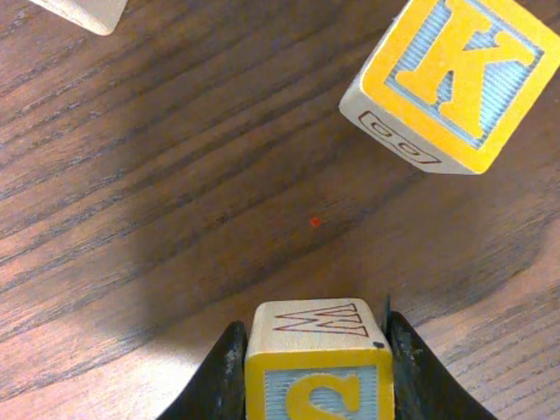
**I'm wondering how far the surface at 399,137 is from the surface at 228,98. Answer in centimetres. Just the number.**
4.4

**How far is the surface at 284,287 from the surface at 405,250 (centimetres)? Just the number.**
3.4

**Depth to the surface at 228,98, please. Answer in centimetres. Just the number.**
10.1

